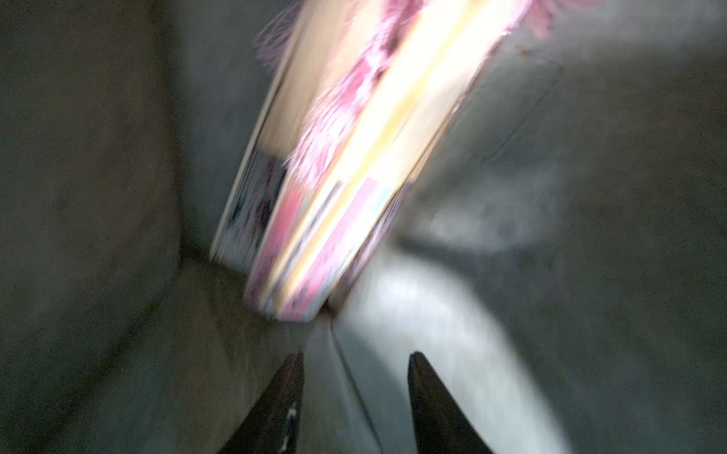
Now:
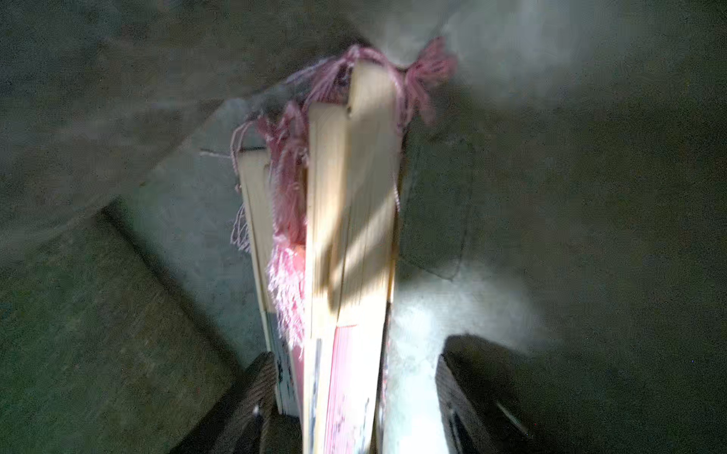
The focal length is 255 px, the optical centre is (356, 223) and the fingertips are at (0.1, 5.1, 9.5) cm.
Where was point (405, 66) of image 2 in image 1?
out of view
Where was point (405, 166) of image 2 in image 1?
[487, 65]
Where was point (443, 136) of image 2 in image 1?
[536, 54]
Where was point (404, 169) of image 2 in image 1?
[486, 67]
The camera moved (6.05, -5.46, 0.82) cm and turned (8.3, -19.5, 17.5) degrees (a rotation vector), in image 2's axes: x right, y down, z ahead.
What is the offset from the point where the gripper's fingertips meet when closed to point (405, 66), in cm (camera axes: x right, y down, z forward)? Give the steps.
In image 1: out of view, so can't triangulate
Depth ≈ 7.7 cm
Right of the camera ≈ 1.5 cm
Down from the camera ≈ -4.4 cm
From the fingertips = (right, down, depth) − fingertips = (1.5, -4.4, 7.7) − (0.1, 5.1, 9.5) = (1.4, -9.5, -1.8) cm
Would closing now pinch that exact spot? no
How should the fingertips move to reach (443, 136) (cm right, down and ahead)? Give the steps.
In image 1: (536, 54)
Lens distortion: small
Without the rotation = (536, 54) rotated by (-8.3, 19.5, -17.5) degrees = (599, -7)
Shift in x = 599 − 443 = 156 px
Pixels from centre = 599 − 356 = 243 px
Depth = (focal length × move right − pixels from centre × move ahead) / shift = (255 × 6.05 − 243 × 0.82) / 156 = (1542.75 − 199.26) / 156 = 1343.49 / 156 = 8.6 cm
Right of the camera ≈ 3.0 cm
Down from the camera ≈ -2.7 cm
From the fingertips = (right, down, depth) − fingertips = (3.0, -2.7, 8.6) − (0.1, 5.1, 9.5) = (2.9, -7.8, -0.9) cm
Would closing now pinch that exact spot? no
